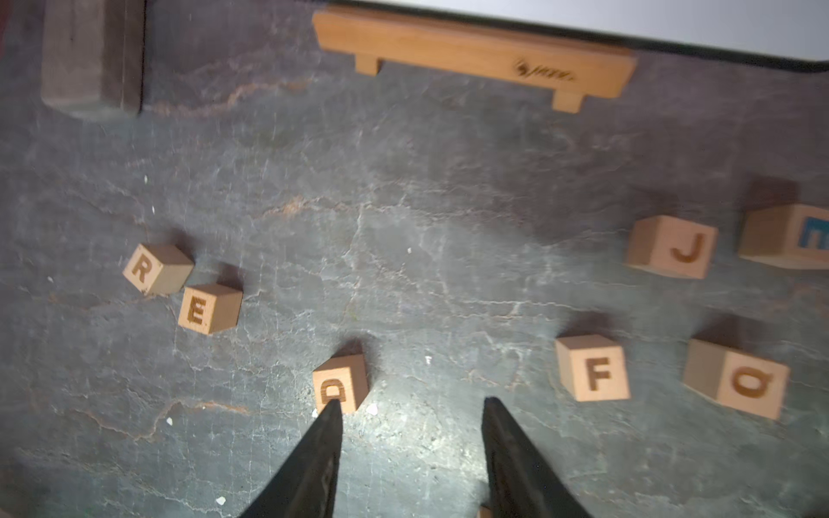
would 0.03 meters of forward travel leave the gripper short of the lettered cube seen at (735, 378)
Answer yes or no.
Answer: Yes.
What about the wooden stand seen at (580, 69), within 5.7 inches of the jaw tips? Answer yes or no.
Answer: No.
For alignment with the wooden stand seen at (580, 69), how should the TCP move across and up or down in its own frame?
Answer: Right 9.3 centimeters and up 10.1 centimeters.
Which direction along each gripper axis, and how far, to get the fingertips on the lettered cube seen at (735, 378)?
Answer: Right 18.3 centimeters, down 4.5 centimeters and forward 5.6 centimeters.
